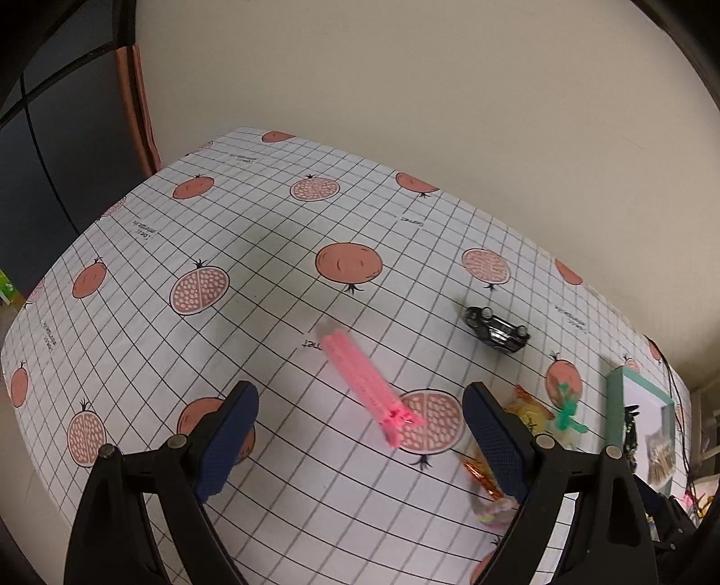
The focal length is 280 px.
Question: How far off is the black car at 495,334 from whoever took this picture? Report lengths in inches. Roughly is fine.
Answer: 10 inches from the camera.

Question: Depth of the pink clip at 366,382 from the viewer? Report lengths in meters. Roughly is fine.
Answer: Maybe 0.21 meters.

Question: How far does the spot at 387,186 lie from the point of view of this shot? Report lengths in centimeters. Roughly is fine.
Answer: Around 39 centimeters.

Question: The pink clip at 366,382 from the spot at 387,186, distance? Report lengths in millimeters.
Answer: My estimate is 305 millimeters.

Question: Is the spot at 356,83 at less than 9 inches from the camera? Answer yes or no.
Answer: no

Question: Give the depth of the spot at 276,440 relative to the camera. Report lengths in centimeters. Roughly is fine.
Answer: About 19 centimeters from the camera.

